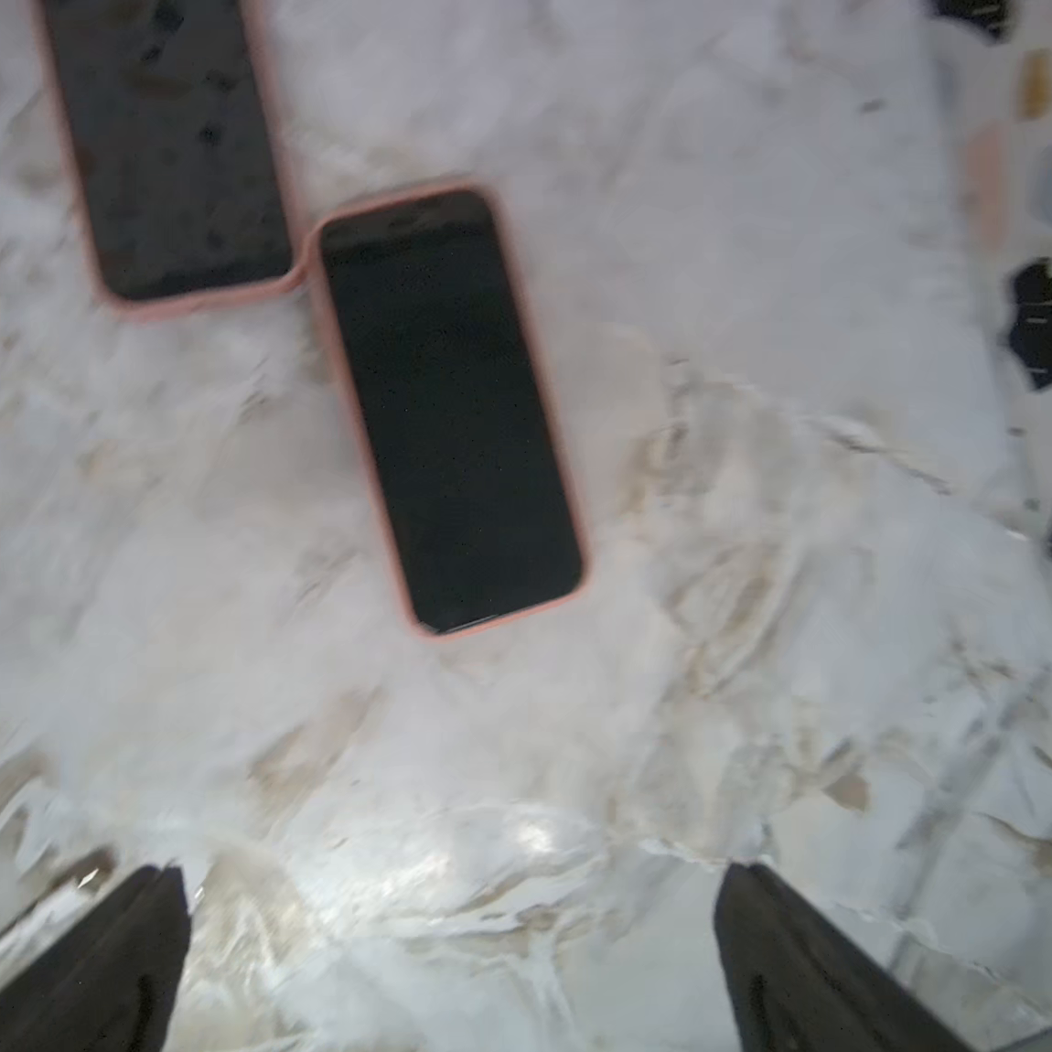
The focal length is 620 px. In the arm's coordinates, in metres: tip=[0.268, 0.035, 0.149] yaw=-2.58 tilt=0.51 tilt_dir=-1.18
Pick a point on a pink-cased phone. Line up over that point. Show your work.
Pink-cased phone: pixel (387, 199)
Spot straight below the gripper: (424, 705)
Offset right in the image ≈ -0.016 m
Offset up in the image ≈ 0.172 m
Image right, in the arm's axes = (cos(yaw), sin(yaw)) = (cos(-2.58), sin(-2.58)) = (-0.846, -0.533)
Image up, in the arm's axes = (-sin(yaw), cos(yaw)) = (0.533, -0.846)
Move = offset right × image right + offset up × image up = -0.016 × (-0.846, -0.533) + 0.172 × (0.533, -0.846) = (0.105, -0.137) m
Goal = tip + move = (0.268, 0.035) + (0.105, -0.137) = (0.373, -0.102) m
Length of the move = √(0.105² + (-0.137)²) = 0.173 m
Already lined up (within 0.02 m)? 0.173 ≥ 0.02, so no
